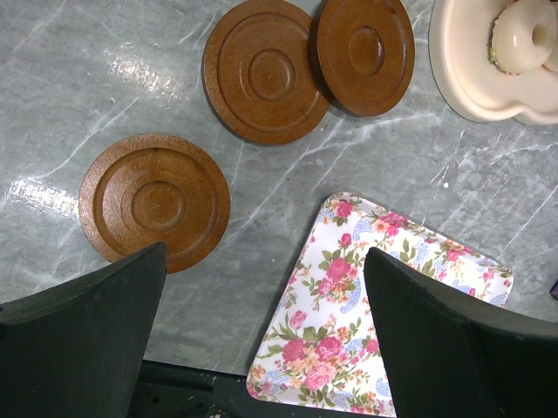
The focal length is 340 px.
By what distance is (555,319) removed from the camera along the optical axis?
0.501 m

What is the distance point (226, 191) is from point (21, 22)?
172 millimetres

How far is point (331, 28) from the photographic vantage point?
269 mm

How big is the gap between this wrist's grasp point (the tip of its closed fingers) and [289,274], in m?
0.181

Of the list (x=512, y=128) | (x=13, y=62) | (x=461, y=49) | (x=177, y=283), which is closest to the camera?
(x=13, y=62)

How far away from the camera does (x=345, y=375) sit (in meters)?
0.371

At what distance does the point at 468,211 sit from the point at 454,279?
82mm

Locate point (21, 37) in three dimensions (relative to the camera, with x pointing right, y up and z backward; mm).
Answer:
(-165, 112, -218)

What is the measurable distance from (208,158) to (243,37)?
0.312 ft

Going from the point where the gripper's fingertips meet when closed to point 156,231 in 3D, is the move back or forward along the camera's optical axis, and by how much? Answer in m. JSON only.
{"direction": "forward", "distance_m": 0.116}

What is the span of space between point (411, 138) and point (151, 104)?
245 millimetres

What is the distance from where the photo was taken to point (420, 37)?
322 millimetres

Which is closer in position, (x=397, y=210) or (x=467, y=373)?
(x=467, y=373)

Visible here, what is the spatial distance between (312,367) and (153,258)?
0.276m

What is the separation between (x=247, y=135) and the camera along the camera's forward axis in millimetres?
271

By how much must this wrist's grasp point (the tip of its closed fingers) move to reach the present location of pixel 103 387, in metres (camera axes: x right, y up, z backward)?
(-0.044, -0.032, 0.053)

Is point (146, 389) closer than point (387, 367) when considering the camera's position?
No

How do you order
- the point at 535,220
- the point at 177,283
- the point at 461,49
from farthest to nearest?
the point at 535,220, the point at 461,49, the point at 177,283

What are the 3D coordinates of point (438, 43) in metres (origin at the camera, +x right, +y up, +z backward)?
(0.152, 0.157, -0.317)

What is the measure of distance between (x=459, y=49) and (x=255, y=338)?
342 mm

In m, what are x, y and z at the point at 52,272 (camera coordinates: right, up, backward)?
(-0.168, -0.046, -0.252)

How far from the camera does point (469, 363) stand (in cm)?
6.7

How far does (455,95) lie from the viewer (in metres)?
0.334

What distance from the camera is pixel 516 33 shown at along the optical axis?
32.4 centimetres

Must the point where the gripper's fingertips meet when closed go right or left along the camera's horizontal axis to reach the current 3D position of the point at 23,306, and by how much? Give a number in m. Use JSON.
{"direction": "left", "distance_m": 0.053}

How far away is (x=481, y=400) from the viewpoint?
67 mm
